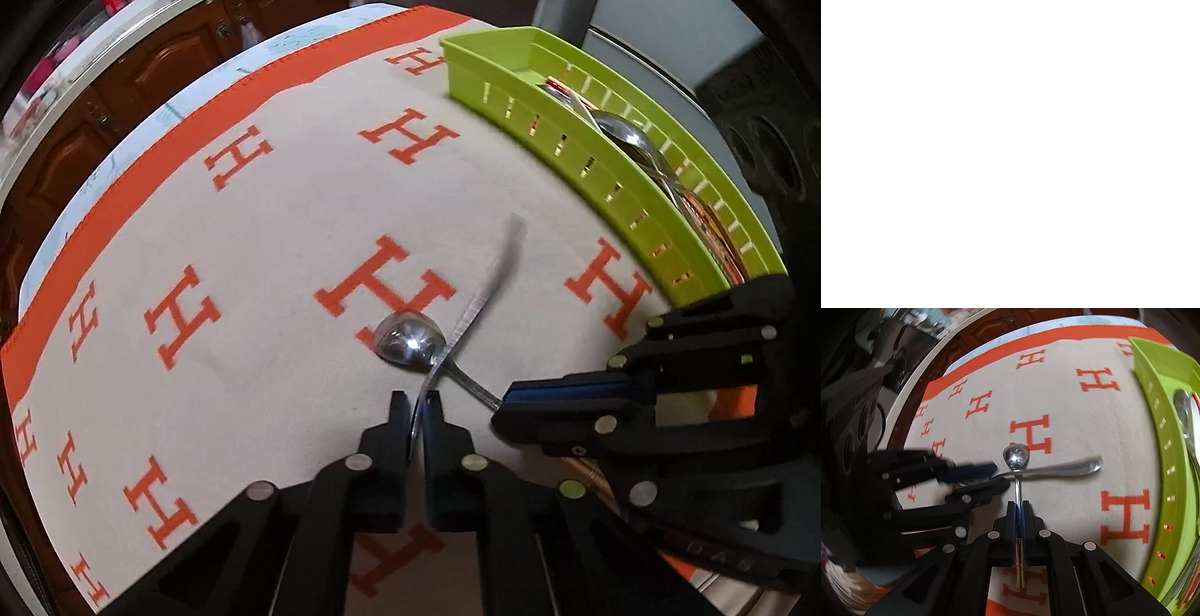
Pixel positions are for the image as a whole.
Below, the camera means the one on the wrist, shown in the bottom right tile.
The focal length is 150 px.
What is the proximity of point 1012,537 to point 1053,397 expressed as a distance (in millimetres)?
143

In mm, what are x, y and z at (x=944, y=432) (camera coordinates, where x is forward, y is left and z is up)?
(230, 129, 66)

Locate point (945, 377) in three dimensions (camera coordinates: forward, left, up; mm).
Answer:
(337, 219, 282)

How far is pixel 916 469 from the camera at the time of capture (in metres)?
0.092

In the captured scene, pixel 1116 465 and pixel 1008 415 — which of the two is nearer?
pixel 1116 465

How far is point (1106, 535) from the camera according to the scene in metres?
0.090

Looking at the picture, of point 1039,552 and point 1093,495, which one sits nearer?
point 1039,552

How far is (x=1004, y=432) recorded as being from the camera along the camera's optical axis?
0.162 metres

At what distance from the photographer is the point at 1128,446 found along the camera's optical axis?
0.320 feet

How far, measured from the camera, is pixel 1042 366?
167 millimetres

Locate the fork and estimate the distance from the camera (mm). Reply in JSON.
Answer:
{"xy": [1057, 469], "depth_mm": 118}

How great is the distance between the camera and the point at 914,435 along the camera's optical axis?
0.311m

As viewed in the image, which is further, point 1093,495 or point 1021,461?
point 1021,461

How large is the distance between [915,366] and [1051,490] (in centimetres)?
87.7

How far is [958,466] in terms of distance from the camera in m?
0.118

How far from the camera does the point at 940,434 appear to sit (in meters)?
0.237

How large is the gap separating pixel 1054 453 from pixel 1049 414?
4.4 cm

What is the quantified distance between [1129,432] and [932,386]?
0.504m

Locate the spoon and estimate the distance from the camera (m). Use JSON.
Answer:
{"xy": [1016, 457], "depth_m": 0.136}
